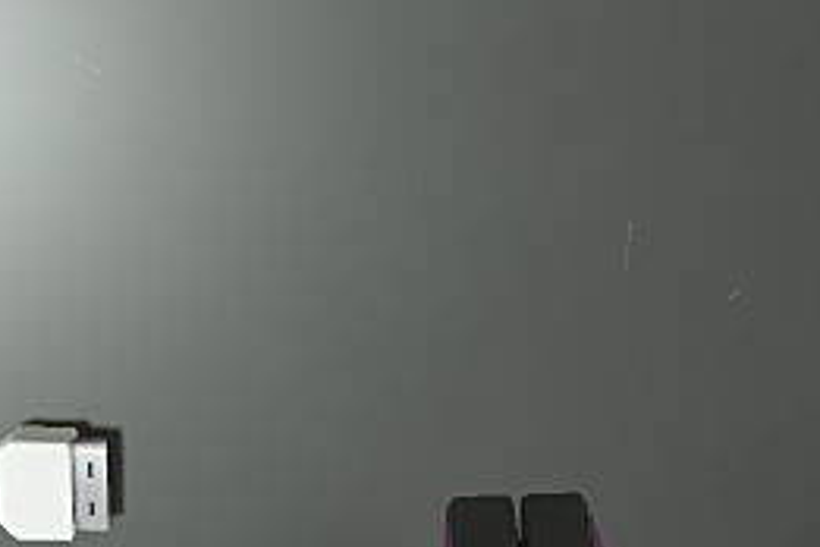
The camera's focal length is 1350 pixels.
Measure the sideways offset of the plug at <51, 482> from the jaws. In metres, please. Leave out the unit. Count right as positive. -0.132
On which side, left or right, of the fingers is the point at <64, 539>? left
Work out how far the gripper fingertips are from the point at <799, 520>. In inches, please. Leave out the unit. 13.8
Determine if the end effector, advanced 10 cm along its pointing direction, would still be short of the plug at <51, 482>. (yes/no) yes
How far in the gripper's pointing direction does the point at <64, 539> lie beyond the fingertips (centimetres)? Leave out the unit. 25.6
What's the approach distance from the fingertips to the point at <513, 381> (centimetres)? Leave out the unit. 27.1
